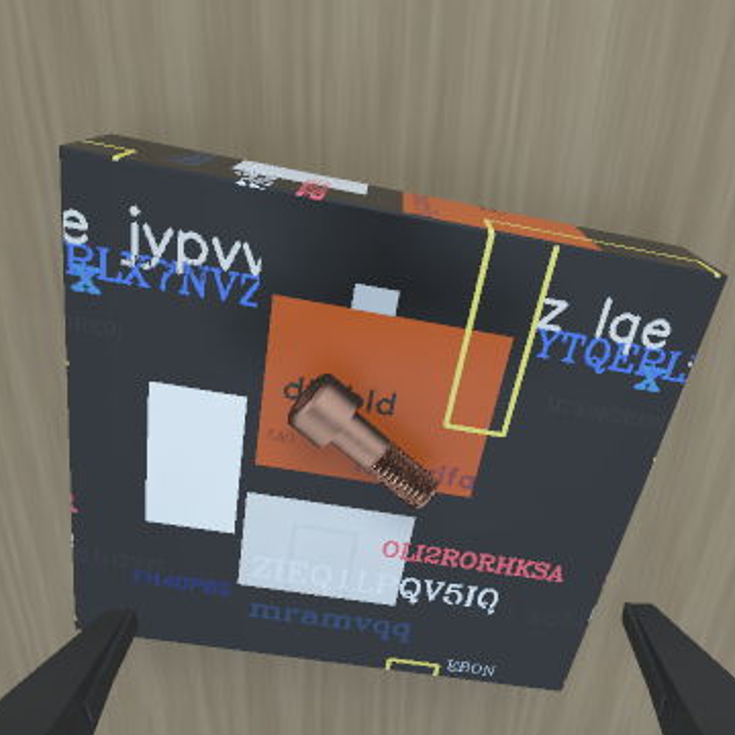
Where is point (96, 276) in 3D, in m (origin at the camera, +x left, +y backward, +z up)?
(0.073, -0.197, 0.024)

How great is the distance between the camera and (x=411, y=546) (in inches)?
8.97

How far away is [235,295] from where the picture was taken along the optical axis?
0.648 feet

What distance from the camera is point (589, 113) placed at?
0.688 ft

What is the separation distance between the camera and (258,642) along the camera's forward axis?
246 mm

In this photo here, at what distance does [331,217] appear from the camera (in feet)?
0.62

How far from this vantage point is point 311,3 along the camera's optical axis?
0.20 metres

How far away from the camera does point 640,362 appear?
7.86 inches

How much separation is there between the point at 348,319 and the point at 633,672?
0.708 feet

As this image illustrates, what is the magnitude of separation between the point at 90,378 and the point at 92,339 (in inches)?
0.48

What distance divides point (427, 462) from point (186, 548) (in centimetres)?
8.6

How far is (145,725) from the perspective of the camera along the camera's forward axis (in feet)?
1.04

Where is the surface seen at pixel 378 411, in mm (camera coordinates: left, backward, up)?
(-3, -209, -13)
